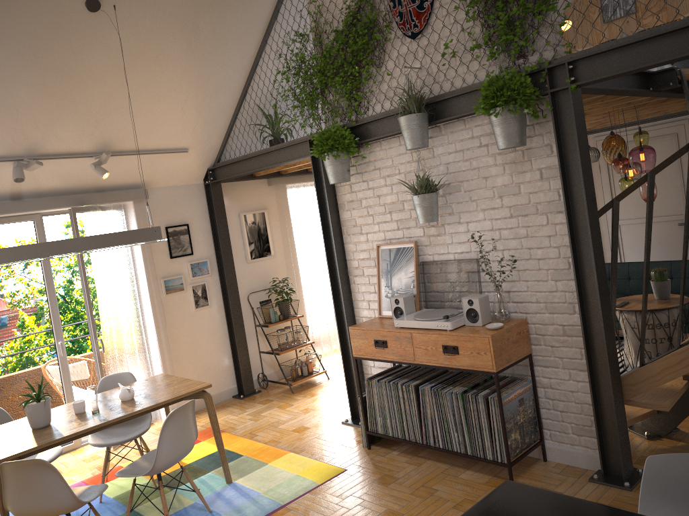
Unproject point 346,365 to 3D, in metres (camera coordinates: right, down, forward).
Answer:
(0.02, 1.16, 5.23)

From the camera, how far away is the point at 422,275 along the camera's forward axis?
449 cm

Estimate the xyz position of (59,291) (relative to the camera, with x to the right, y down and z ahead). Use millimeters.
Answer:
(-23986, 4993, 50182)

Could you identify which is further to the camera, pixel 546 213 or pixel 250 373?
pixel 250 373

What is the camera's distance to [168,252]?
20.2 feet

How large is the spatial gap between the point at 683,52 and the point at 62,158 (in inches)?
185

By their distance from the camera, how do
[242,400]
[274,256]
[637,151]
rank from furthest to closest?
[274,256], [242,400], [637,151]

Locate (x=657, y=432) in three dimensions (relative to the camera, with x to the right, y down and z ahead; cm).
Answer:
(213, 136, 406)

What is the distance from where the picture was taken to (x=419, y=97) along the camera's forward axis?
4299mm

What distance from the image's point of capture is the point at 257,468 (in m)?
4.49

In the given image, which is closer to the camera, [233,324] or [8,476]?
[8,476]

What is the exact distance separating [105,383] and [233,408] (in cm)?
167

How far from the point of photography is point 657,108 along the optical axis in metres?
6.34

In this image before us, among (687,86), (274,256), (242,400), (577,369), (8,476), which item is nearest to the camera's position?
(8,476)

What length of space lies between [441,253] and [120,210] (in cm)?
326

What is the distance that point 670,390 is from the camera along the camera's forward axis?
12.2ft

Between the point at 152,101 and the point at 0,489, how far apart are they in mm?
3261

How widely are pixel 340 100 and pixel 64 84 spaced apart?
218 cm

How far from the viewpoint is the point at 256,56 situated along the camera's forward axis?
5.58 metres

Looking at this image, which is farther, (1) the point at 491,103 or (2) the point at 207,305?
(2) the point at 207,305

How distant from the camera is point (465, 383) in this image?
403 centimetres

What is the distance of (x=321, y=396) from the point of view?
609 cm

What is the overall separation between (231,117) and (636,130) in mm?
5228
